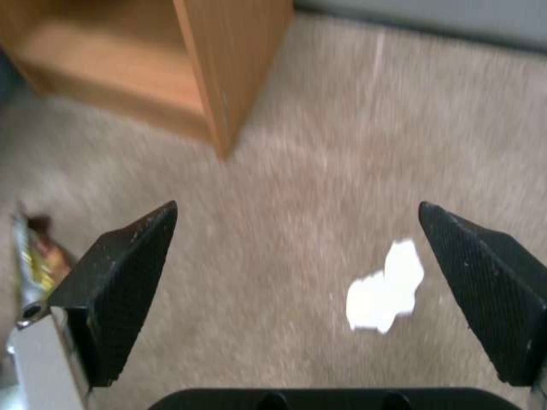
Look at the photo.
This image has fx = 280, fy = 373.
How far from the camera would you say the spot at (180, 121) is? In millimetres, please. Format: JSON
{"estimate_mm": 431}
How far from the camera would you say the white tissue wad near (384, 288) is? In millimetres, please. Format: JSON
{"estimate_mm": 324}
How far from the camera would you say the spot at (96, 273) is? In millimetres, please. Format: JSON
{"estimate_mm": 75}
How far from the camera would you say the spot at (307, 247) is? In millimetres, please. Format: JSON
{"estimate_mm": 354}
